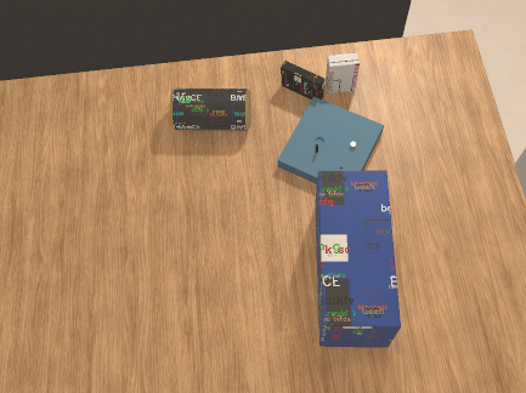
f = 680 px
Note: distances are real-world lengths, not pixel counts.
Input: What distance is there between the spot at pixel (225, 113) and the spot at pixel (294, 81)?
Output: 13.1 centimetres
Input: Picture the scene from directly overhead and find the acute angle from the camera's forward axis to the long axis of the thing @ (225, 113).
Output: 84 degrees
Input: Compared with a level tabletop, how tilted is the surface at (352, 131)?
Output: 0 degrees
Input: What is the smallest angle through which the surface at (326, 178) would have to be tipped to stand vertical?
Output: 90 degrees
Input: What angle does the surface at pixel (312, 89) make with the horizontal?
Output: 89 degrees
